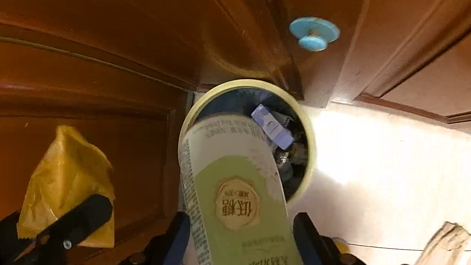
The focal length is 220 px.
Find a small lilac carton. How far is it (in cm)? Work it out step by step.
Position in the image: (272, 125)
Opposite edges: (255, 110), (289, 145)
Size in pixels = √((289 - 255)² + (145 - 110)²) = 49 px
True size ≈ 10.7 cm
Depth = focal length · true size / size in pixels = 220 · 10.7 / 49 = 48.0 cm
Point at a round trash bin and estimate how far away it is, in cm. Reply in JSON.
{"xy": [312, 143], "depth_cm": 32.2}
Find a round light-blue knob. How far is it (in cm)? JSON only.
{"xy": [314, 35], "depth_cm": 13.1}
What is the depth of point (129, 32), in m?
0.19
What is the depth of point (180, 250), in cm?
10.1
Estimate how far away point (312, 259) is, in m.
0.09
